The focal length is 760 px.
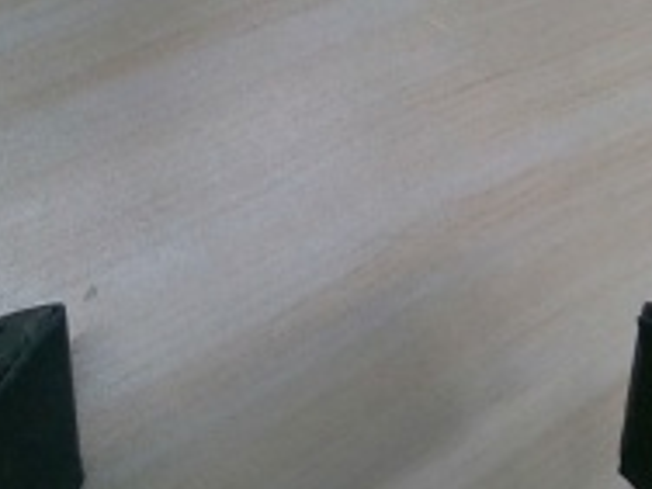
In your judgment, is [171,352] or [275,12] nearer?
[171,352]

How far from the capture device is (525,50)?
149mm

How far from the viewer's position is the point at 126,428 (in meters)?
0.10

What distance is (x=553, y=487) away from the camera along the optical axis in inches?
4.88

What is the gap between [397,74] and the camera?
138 mm

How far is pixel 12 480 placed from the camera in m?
0.07

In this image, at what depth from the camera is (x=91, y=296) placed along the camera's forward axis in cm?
10.9

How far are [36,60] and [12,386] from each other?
6.2cm

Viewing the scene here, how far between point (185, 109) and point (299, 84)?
2.1 centimetres

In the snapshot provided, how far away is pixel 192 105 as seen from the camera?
0.404ft

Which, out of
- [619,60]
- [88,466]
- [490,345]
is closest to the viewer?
[88,466]

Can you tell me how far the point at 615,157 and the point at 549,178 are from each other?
1.6 centimetres

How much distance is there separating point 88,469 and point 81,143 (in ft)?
0.16

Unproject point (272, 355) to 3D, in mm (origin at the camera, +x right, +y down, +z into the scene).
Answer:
(-8, 17, 115)

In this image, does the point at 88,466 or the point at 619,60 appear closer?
the point at 88,466

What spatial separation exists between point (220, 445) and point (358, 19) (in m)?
0.08

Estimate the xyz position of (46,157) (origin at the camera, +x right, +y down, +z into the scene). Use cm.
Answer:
(-4.2, -1.3, 11.3)

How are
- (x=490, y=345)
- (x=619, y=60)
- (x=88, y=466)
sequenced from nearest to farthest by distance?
(x=88, y=466), (x=490, y=345), (x=619, y=60)

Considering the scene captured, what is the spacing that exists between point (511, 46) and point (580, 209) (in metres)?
0.03

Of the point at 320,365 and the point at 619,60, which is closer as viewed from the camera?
the point at 320,365

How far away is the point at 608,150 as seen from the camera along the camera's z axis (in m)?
0.15

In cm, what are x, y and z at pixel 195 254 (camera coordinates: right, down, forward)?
(-2.0, 0.2, 11.6)

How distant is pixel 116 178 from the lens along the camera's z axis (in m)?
0.12
